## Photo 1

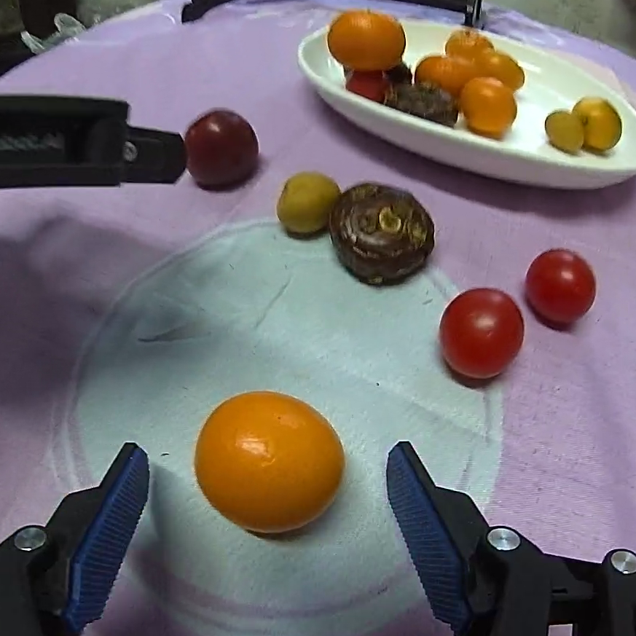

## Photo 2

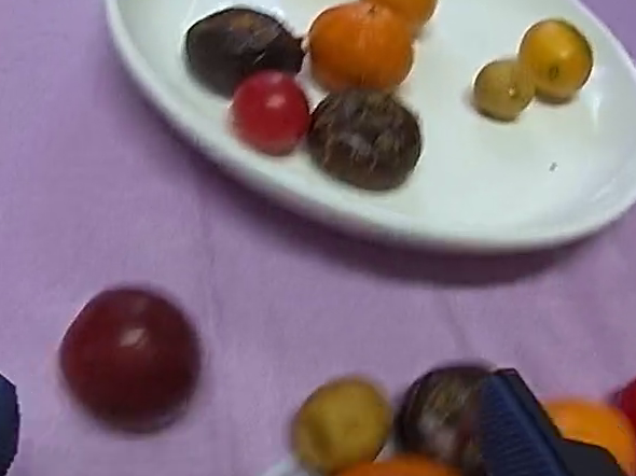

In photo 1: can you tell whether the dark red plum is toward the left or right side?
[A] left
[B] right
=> A
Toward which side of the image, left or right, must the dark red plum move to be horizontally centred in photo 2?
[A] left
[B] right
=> B
